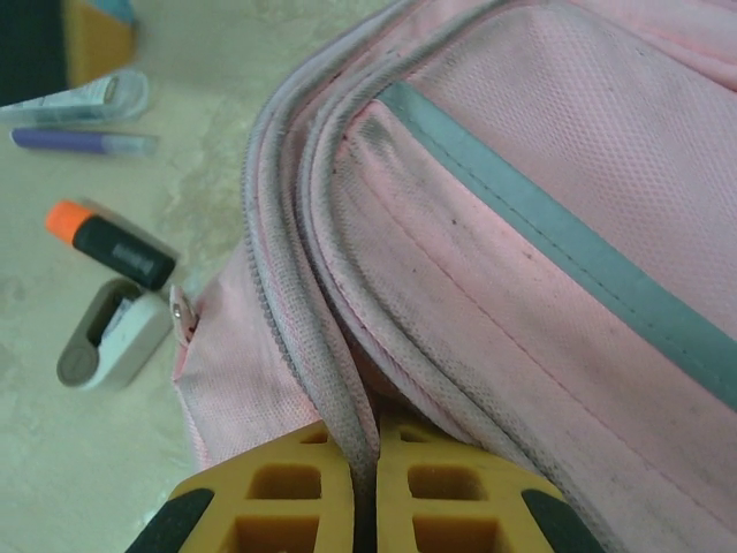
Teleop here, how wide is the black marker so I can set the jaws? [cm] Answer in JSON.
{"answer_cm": 2.6}
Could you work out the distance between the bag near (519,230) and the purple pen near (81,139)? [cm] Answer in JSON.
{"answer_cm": 34.3}
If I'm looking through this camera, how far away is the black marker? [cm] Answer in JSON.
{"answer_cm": 29.1}
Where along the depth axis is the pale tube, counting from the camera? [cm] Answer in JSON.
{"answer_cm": 33.8}
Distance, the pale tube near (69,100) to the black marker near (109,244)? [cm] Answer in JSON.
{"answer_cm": 13.4}
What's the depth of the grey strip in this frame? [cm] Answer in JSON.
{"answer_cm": 11.9}
